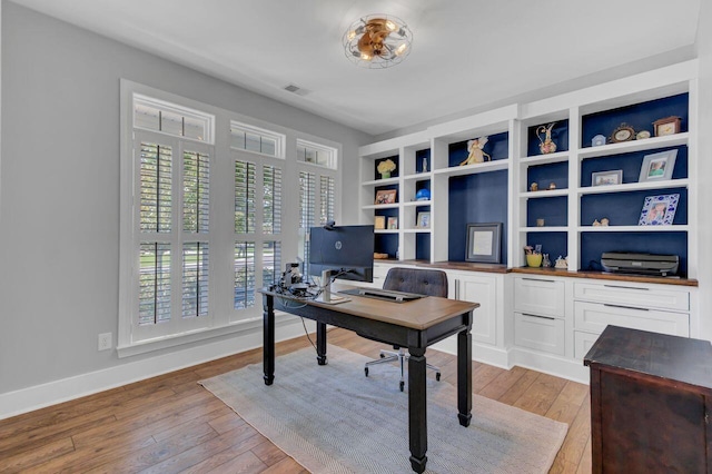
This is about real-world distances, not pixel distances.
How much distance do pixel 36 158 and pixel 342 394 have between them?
8.95 ft

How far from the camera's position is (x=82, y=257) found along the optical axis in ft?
8.20

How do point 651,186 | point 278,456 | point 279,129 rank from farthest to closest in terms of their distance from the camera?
point 279,129
point 651,186
point 278,456

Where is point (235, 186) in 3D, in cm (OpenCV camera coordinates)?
(-121, -51, 337)

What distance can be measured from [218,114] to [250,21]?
1106 mm

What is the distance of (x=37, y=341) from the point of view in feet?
7.62

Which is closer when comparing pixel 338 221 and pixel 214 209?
pixel 214 209

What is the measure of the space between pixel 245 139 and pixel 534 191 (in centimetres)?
299

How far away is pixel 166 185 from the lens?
114 inches

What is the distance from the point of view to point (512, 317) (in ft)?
10.6

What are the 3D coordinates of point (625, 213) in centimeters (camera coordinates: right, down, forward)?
(239, -21, 297)

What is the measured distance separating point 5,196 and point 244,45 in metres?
1.95

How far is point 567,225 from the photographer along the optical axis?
3.17m

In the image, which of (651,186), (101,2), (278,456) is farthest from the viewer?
(651,186)

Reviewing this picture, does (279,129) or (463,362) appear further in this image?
(279,129)

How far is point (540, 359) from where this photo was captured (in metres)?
3.04

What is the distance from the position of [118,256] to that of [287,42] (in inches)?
84.6

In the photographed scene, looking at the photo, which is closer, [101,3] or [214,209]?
[101,3]

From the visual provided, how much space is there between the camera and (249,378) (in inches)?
109

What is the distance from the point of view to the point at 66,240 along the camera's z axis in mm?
2428

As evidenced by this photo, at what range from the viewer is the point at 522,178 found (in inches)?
134

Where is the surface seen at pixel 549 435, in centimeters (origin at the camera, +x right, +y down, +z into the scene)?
(116, 119, 201)

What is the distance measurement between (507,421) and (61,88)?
3.85 metres
